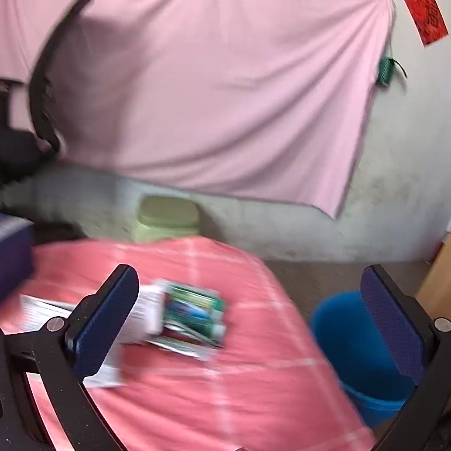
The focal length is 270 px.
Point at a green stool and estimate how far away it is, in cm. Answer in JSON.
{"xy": [163, 216], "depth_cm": 91.5}
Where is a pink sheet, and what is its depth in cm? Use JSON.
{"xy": [270, 395], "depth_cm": 19.2}
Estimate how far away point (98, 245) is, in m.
0.345
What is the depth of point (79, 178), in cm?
100.4
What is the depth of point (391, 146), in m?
1.294
